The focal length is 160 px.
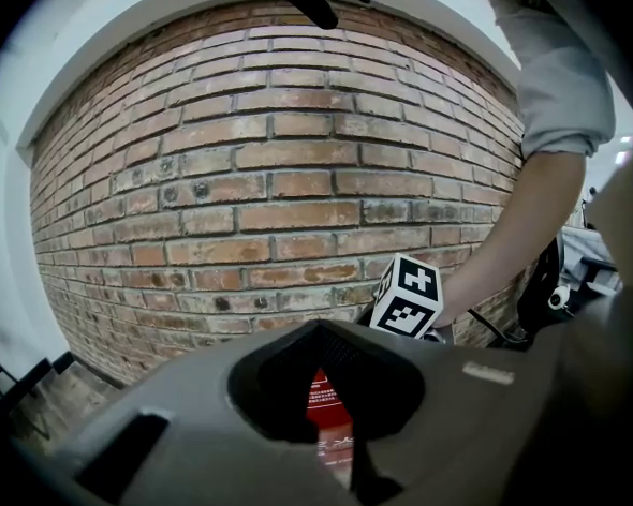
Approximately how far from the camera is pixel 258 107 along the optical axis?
0.233 m

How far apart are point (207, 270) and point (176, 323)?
193mm

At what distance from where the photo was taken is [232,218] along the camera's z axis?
0.280 m

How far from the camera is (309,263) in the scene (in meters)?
0.321

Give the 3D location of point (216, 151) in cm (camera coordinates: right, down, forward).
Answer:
(-19.1, -19.2, 24.5)

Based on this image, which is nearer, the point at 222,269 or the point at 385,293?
the point at 385,293

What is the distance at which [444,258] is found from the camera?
368mm

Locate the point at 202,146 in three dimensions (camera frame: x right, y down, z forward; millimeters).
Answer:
(-223, -206, 237)

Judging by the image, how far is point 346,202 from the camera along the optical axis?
30.1 centimetres

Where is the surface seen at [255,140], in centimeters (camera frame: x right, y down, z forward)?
(-11.3, -20.8, 25.1)

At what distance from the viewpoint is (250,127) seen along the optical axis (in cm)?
24.2

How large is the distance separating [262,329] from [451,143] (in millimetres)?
663

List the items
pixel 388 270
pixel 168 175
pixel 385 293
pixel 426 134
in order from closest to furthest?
pixel 385 293
pixel 388 270
pixel 168 175
pixel 426 134

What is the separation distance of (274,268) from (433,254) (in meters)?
0.382

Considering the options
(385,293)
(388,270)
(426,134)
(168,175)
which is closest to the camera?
(385,293)

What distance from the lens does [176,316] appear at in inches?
12.26

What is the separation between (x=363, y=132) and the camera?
270mm

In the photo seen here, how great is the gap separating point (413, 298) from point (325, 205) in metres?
0.216

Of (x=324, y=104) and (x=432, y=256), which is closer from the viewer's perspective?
(x=324, y=104)

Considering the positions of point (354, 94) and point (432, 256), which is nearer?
point (354, 94)

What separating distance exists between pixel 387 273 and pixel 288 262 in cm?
18.7

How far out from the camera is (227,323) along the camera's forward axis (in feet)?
1.085

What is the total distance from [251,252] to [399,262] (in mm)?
254
